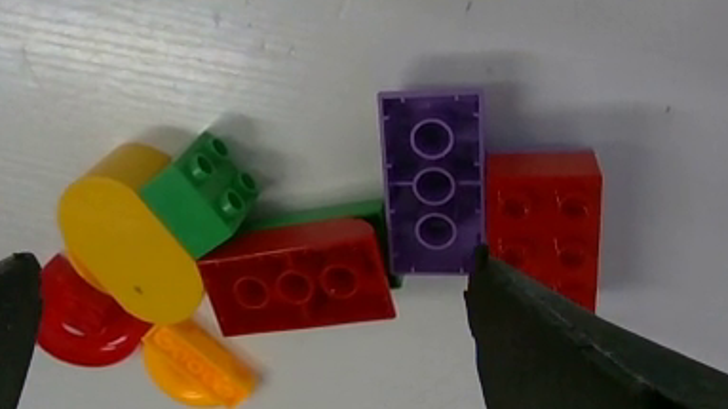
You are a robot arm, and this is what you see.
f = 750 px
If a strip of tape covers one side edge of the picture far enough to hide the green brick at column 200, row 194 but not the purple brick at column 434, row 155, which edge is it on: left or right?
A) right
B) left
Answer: B
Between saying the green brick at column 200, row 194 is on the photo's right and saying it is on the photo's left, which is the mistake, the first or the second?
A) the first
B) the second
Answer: A
